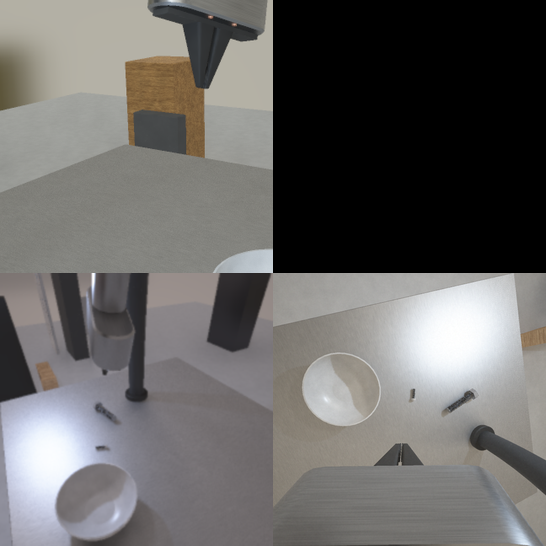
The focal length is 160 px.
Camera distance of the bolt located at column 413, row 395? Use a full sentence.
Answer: In this image, the depth of the bolt located at column 413, row 395 is roughly 47.4 cm.
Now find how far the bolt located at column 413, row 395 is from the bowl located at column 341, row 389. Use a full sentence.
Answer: The distance separating the bowl located at column 341, row 389 and the bolt located at column 413, row 395 is roughly 19.8 cm.
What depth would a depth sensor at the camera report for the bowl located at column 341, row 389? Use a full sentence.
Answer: The camera sees the bowl located at column 341, row 389 at a depth of 42.4 cm.
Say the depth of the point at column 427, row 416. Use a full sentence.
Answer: Along the camera's viewing axis, the point at column 427, row 416 is 50.8 cm out.
